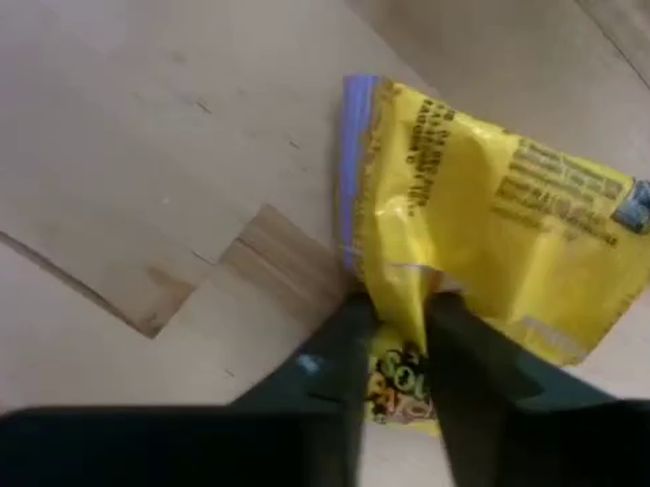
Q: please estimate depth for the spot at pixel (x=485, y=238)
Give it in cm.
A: 9.0
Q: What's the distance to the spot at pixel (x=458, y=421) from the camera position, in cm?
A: 7.9
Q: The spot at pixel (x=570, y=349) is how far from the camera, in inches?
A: 3.8
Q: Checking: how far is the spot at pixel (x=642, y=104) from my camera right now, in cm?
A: 10.1
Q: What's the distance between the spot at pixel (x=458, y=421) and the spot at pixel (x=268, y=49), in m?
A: 0.084
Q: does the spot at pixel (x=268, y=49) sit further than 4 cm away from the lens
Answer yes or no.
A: Yes
